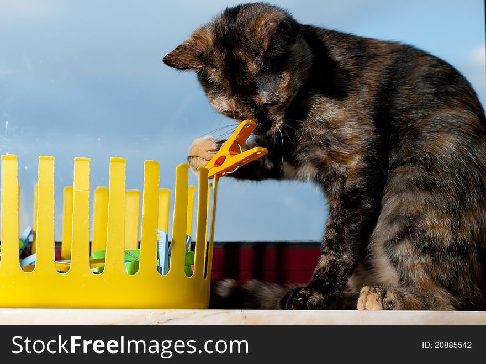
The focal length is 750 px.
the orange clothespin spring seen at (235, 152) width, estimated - 0.029 m
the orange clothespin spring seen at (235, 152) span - 0.068 m
